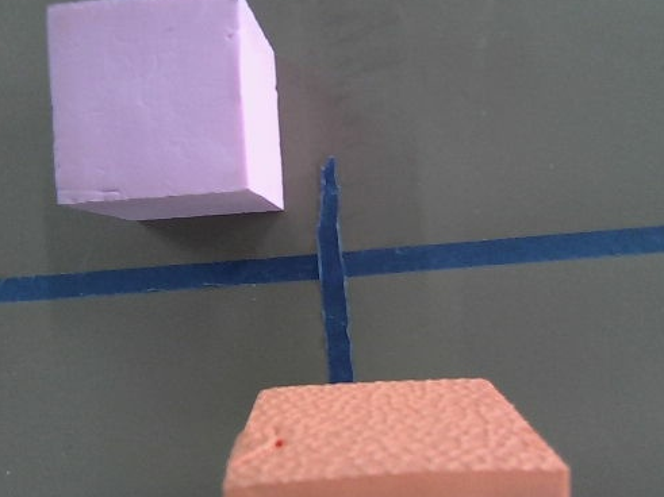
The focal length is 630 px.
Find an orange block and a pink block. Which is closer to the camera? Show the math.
Orange block: at (396, 472), depth ≈ 10.0 cm
Pink block: at (168, 101), depth ≈ 18.8 cm
Depths: 10.0 < 18.8
Answer: orange block
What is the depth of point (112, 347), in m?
0.25
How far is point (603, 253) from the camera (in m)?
0.23
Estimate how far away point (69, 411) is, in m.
0.25
